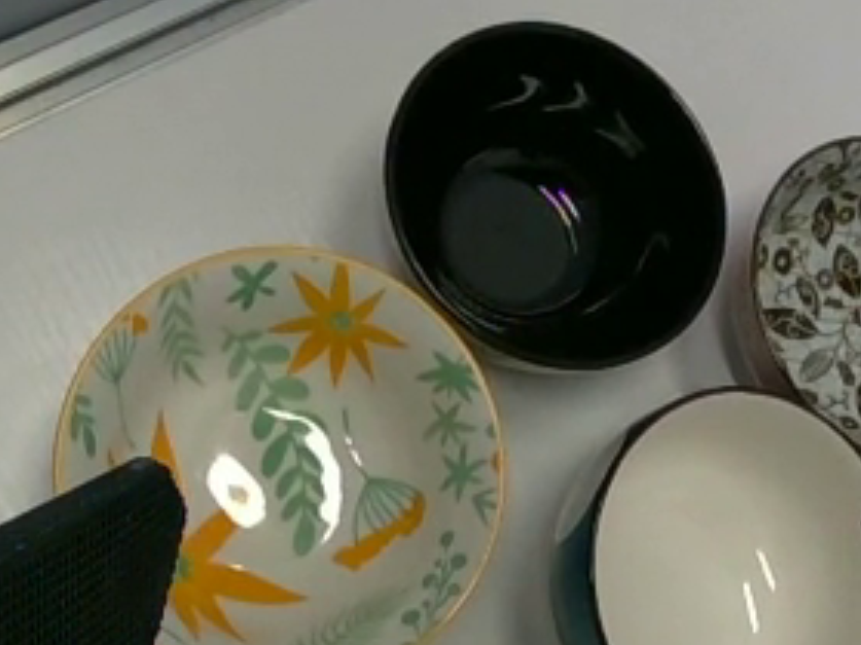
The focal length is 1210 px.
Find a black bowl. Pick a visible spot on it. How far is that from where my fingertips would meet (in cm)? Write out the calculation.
Where the fingertips would meet: at (519, 488), depth ≈ 14.9 cm
Black bowl: at (553, 180), depth ≈ 41.6 cm
Forward = object depth - fingertip depth = 41.6 - 14.9 = 26.7 cm
Right of the fingertips ≈ 0.1 cm
Down from the fingertips ≈ -7.4 cm
Distance = √(forward² + right² + down²) = √(26.7² + 0.1² + (-7.4)²) = 27.7 cm
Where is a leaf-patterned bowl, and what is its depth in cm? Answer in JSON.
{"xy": [313, 405], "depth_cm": 37.0}
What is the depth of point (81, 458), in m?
0.309
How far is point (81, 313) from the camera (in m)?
0.366
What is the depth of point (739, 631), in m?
0.420
